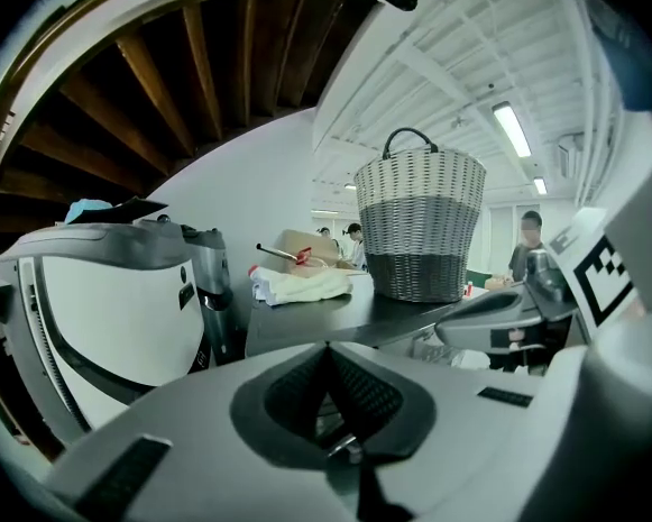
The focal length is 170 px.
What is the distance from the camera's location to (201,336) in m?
0.51

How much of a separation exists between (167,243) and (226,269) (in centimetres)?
83.9

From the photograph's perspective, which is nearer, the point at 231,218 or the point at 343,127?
the point at 231,218

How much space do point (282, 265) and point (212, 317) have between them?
34.15 inches

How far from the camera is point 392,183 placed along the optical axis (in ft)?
1.36

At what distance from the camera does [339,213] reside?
4.84 metres

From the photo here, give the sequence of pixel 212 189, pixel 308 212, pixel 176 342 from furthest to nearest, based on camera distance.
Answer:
pixel 308 212 → pixel 212 189 → pixel 176 342

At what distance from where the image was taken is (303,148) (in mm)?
1563

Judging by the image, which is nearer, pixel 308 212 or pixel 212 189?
pixel 212 189

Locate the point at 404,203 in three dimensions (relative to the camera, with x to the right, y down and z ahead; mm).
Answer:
(207, -150, 408)

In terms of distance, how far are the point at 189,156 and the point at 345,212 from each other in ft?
13.87

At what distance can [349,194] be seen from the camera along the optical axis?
447.6 centimetres

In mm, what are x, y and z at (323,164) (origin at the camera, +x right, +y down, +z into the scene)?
(-40, -1919, 3061)

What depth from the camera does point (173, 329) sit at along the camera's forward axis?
1.073 ft

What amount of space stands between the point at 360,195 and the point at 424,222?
0.764 feet

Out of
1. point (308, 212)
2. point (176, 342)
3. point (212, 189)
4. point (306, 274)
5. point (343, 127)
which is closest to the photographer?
point (176, 342)

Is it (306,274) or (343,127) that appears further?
(343,127)

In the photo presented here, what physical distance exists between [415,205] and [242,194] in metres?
1.50

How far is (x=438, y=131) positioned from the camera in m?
1.76

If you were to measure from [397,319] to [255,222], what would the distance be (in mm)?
1496

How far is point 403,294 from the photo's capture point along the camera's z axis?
454 mm

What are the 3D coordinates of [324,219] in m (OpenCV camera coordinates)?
(-0.030, -1.177, 4.671)

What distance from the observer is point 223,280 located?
1.05 metres
